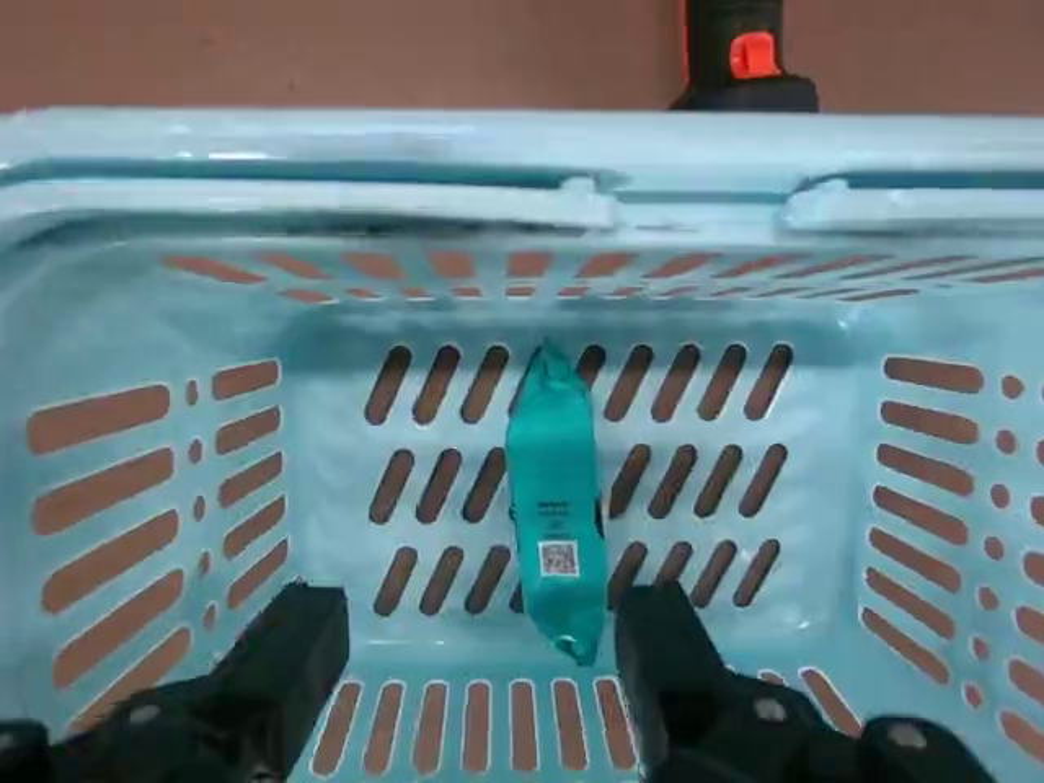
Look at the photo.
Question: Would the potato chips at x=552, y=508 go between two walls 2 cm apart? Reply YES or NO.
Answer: NO

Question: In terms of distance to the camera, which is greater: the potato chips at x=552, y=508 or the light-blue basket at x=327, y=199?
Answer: The potato chips sits farther back.

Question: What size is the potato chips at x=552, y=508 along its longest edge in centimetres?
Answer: It comes to about 13.0 cm.

